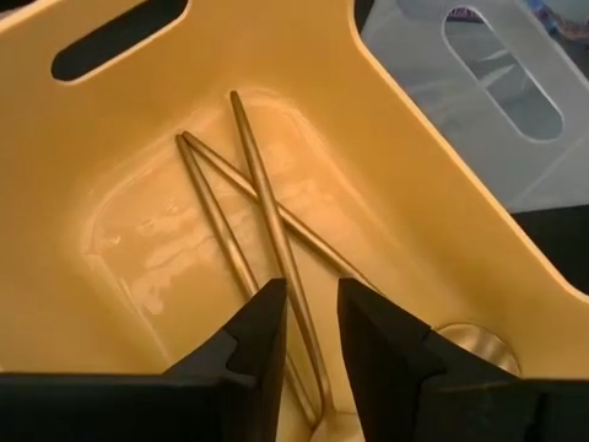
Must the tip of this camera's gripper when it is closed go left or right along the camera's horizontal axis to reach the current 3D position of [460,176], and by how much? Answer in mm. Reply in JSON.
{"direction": "right", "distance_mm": 55}

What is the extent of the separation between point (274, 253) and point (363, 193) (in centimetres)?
4.9

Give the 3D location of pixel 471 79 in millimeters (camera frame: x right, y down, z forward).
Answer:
(67, -54, 154)

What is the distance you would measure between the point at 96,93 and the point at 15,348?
0.248 ft

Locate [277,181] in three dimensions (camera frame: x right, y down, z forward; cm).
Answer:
(-0.7, -1.7, 17.3)

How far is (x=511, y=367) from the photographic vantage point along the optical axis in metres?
0.170

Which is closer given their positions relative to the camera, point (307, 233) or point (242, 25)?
point (242, 25)

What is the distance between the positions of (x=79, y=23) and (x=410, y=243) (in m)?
0.148

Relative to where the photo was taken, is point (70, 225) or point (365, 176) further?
point (365, 176)

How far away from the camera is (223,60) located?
15.1cm

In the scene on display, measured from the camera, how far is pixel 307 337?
156 millimetres

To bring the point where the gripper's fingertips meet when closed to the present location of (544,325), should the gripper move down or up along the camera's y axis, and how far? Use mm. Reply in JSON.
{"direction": "down", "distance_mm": 21}

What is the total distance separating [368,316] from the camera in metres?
0.081

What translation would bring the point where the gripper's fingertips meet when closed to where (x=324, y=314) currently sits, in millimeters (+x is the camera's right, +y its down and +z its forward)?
(8, 19, 57)

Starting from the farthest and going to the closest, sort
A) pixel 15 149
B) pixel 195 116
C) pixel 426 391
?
pixel 195 116
pixel 15 149
pixel 426 391

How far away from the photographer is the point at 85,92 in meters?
0.115

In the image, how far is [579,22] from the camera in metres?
0.245

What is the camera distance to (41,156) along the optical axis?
11.8 cm

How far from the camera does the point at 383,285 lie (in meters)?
0.176

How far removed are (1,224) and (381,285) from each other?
0.463 feet

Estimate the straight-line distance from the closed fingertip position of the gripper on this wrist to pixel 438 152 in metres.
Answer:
0.073

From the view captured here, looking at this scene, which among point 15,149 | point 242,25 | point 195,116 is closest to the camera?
point 15,149

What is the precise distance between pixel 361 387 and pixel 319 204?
100mm

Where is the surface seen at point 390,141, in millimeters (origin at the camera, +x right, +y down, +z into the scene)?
(37, -31, 156)

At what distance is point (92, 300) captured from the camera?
0.452 ft

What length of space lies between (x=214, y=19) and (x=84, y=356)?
113 millimetres

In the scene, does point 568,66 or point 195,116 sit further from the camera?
point 195,116
